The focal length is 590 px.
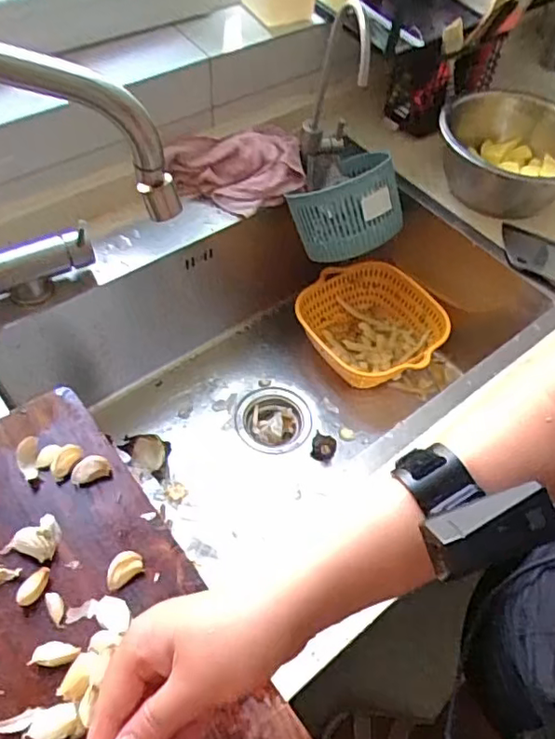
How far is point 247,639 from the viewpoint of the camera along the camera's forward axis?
0.315 meters

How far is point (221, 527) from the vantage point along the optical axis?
74.5cm

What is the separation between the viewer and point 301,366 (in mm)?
916

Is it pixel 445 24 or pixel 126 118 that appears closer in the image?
pixel 126 118

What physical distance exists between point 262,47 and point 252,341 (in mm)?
404

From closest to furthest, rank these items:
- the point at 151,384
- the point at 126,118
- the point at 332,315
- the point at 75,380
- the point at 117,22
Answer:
the point at 126,118, the point at 117,22, the point at 75,380, the point at 151,384, the point at 332,315

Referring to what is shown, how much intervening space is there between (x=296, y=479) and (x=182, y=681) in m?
0.507

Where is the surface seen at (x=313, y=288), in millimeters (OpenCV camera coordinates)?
(55, -125, 902)

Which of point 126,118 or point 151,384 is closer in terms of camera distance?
point 126,118

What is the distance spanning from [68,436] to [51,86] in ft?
0.990

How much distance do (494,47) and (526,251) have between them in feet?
0.996

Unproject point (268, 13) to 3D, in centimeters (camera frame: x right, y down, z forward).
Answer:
(-1.2, -46.6, 76.8)

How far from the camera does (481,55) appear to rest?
2.779 feet

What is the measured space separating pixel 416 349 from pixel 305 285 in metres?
0.198

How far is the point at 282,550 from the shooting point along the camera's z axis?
75.6cm

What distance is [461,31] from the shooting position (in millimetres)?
794

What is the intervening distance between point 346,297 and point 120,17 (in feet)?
1.602

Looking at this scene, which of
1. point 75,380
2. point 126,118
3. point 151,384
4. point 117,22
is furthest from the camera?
point 151,384

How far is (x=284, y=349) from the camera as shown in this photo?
929 mm

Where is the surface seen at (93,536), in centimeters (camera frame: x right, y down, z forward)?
(-15.4, 14.0, 49.2)

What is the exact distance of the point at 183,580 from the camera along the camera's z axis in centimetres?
48.0

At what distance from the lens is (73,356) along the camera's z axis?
740mm

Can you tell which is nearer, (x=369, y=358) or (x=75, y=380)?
(x=75, y=380)
